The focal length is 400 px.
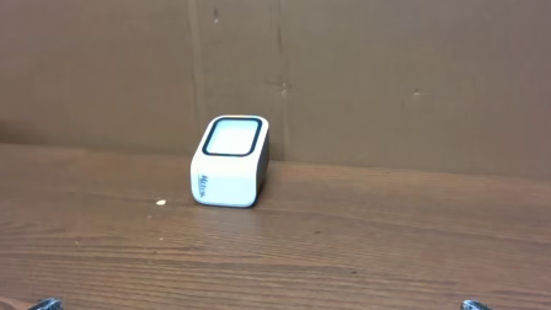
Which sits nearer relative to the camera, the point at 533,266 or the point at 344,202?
the point at 533,266

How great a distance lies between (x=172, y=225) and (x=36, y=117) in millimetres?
497

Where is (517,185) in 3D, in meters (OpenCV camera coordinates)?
(0.332, 0.042, 0.558)

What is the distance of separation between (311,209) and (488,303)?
223mm

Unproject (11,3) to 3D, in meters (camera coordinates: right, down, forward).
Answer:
(-0.474, -0.273, 0.704)

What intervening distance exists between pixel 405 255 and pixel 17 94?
0.779m

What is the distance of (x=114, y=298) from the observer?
1.207ft

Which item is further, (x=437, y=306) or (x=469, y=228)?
(x=469, y=228)

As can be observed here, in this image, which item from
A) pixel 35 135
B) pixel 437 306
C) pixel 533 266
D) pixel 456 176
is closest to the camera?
pixel 437 306

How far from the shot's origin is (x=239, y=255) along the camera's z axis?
1.403 ft

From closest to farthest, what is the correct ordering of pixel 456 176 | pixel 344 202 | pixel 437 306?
pixel 437 306 → pixel 344 202 → pixel 456 176

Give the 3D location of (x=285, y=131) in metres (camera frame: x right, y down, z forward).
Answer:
(0.016, -0.038, 0.652)

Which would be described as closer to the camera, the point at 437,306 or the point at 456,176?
the point at 437,306

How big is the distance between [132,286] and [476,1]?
0.524 metres

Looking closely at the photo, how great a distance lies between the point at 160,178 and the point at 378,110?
34.8 centimetres

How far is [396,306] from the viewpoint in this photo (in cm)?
34.9

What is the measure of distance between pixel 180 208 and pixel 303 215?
0.164 m

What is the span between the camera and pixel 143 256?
0.430 m

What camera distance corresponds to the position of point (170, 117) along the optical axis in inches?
27.60

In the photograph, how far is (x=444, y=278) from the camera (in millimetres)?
383

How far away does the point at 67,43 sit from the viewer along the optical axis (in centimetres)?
70.3

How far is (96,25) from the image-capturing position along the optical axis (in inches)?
26.52

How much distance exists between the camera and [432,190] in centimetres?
55.1
